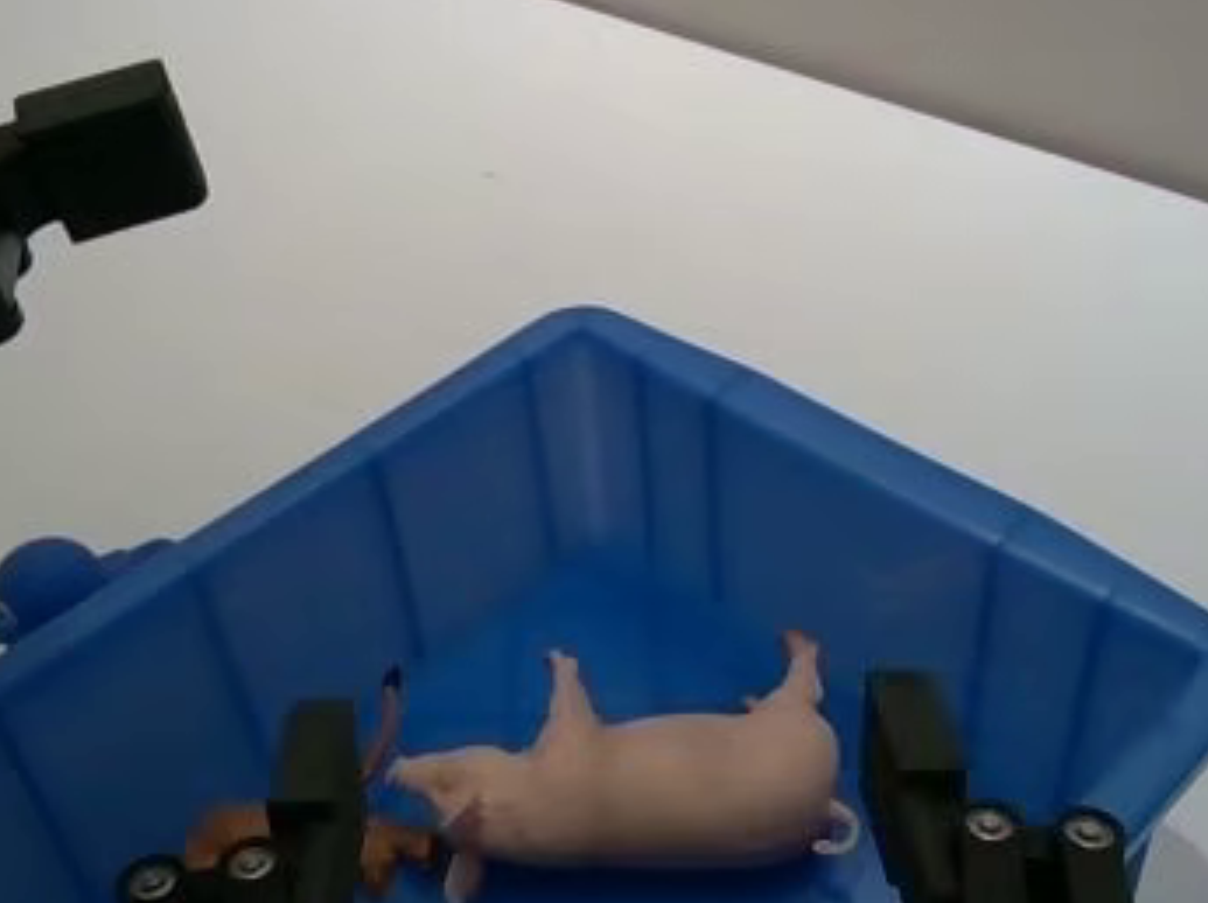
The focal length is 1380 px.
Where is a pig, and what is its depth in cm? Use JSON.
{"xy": [705, 789], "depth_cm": 28.4}
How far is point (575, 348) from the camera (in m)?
0.340
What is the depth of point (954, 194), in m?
0.498
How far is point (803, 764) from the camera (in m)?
0.283
